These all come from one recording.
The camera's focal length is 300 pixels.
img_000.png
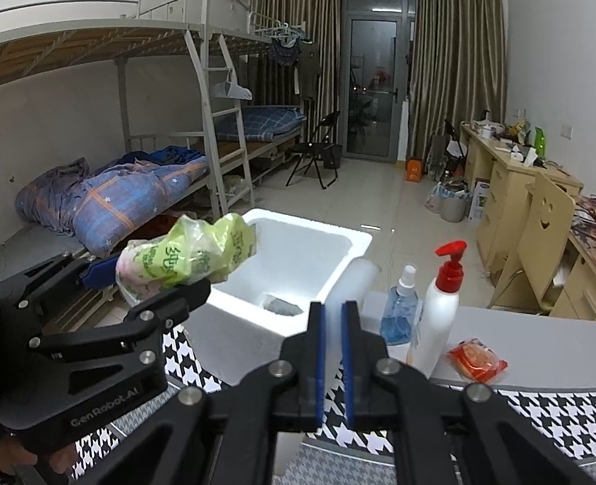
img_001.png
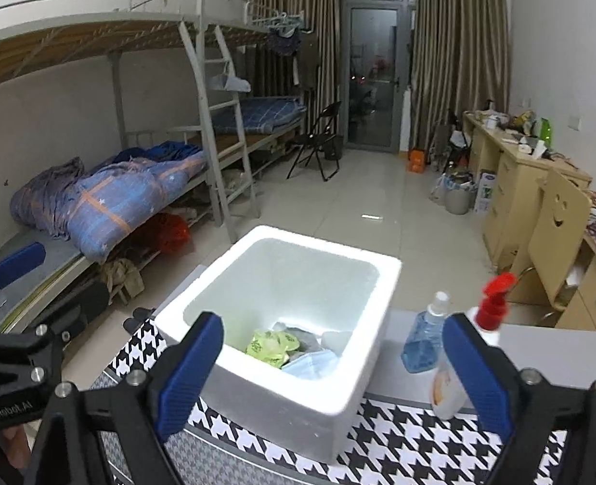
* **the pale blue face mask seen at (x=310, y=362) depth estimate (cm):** 28.7
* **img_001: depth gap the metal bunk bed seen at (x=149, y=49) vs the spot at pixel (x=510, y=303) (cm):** 74.3
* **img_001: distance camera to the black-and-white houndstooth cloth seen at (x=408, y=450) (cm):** 25.1
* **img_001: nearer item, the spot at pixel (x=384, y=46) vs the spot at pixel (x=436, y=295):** spot at pixel (x=436, y=295)
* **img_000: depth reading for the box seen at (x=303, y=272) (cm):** 39.8
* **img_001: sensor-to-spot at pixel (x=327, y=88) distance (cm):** 327.6
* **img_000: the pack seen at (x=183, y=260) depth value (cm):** 13.9
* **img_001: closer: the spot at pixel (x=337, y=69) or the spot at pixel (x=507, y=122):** spot at pixel (x=507, y=122)
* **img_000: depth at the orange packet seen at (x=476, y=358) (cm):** 32.1
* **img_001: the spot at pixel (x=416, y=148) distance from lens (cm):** 321.1
